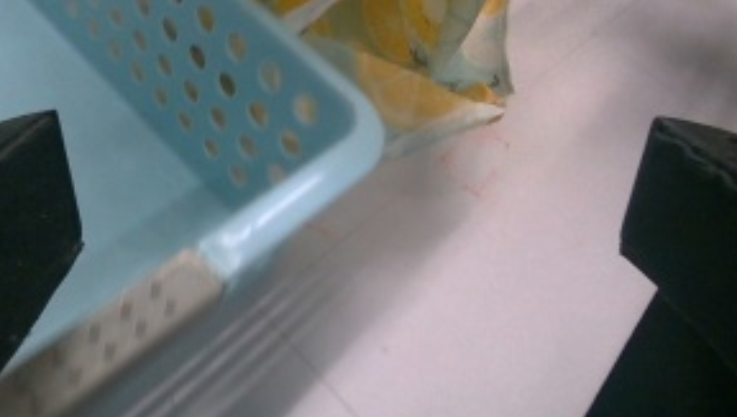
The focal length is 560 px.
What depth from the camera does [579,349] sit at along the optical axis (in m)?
0.234

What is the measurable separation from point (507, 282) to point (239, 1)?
0.156 metres

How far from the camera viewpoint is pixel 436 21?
8.28 inches

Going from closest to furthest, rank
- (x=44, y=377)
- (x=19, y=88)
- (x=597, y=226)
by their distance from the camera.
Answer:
(x=44, y=377) < (x=19, y=88) < (x=597, y=226)

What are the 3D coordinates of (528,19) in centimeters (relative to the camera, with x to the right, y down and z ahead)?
(10.3, -12.3, 36.6)

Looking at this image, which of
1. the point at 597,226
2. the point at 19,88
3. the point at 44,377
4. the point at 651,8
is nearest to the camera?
the point at 44,377

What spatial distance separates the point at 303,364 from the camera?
0.190 metres

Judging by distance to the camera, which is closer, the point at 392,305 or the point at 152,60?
the point at 152,60

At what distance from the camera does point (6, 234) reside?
6.8 cm

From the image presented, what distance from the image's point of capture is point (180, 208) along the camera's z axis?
20.1cm

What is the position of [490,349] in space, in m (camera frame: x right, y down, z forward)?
(0.045, 0.053, 0.219)

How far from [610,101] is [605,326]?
6.13 inches

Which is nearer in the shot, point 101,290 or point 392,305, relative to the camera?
point 101,290

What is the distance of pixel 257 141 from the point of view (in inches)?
6.98

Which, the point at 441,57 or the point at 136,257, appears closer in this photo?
the point at 136,257

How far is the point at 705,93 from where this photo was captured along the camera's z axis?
0.384 m

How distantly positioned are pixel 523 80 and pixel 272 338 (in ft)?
0.705

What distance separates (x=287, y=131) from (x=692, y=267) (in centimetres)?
11.4

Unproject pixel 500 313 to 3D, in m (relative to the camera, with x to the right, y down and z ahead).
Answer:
(0.052, 0.042, 0.230)

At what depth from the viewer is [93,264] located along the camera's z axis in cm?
17.9

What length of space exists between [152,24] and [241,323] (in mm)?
108

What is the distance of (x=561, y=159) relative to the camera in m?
0.296

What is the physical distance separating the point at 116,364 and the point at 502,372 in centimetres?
15.9
